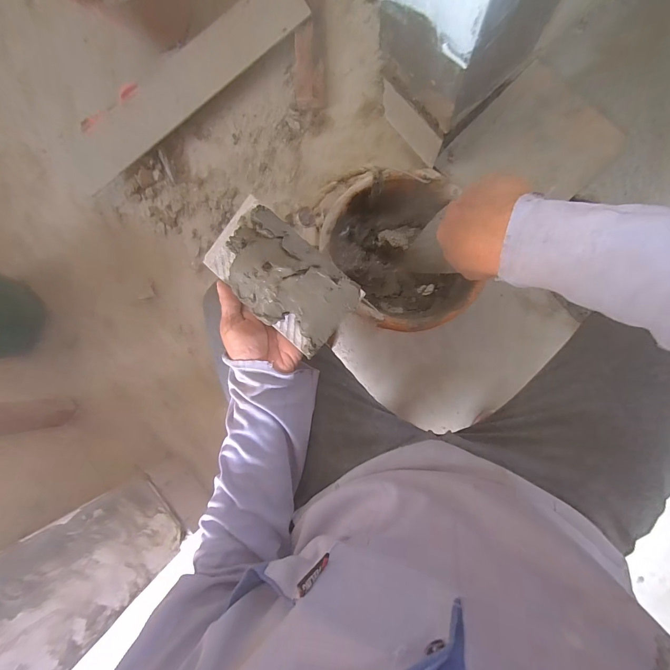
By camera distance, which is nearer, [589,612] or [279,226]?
[589,612]

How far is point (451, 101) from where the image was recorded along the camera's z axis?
0.480m

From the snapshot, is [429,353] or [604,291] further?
[429,353]

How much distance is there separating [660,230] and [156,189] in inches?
33.39

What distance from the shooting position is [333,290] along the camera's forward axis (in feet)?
1.080

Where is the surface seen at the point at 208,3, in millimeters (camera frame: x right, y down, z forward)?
(-289, -758, 745)

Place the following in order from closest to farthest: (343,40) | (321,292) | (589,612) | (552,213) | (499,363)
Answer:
(589,612)
(552,213)
(321,292)
(499,363)
(343,40)

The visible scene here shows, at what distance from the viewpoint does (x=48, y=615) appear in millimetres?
359

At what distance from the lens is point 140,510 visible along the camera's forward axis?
53.5cm

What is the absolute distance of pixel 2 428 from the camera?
63.1cm

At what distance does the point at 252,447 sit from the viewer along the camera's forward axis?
0.346m

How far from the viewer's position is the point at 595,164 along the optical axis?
2.031ft

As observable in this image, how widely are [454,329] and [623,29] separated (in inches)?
26.28

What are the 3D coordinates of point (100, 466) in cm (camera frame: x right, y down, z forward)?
(-50.1, 28.1, 69.5)

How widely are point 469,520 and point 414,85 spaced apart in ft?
2.000

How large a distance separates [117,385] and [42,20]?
0.934 m

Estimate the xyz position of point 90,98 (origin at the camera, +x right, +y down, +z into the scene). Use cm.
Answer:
(-61.2, -59.4, 81.6)

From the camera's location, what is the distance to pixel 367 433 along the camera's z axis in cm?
40.7

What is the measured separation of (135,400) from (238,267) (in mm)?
559

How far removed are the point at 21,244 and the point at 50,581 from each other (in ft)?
2.565

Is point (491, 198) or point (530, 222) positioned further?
point (491, 198)

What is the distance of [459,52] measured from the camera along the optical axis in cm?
40.7

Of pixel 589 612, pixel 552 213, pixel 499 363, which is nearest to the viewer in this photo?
pixel 589 612
